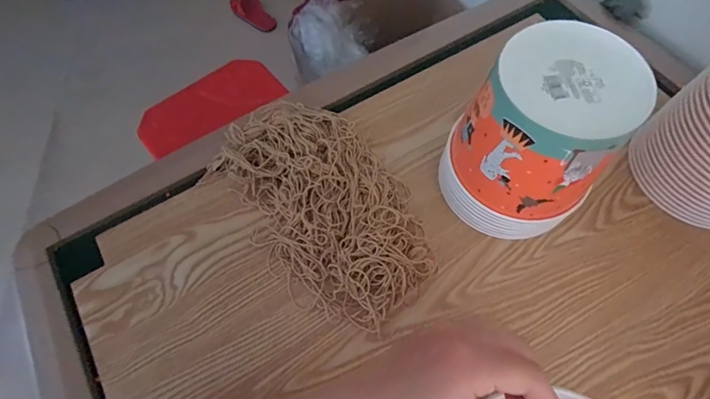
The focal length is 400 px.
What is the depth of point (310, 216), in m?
0.433
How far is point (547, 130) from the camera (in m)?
0.344
